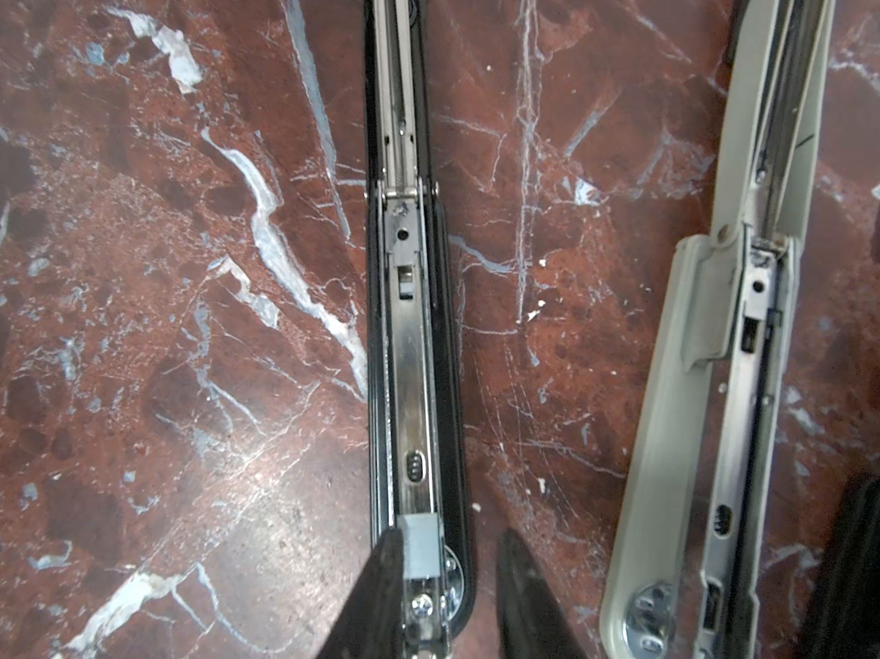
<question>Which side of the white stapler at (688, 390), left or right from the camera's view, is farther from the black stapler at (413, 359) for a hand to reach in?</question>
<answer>right</answer>
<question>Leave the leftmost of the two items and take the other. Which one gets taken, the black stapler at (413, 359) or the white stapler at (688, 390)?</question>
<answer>the white stapler</answer>
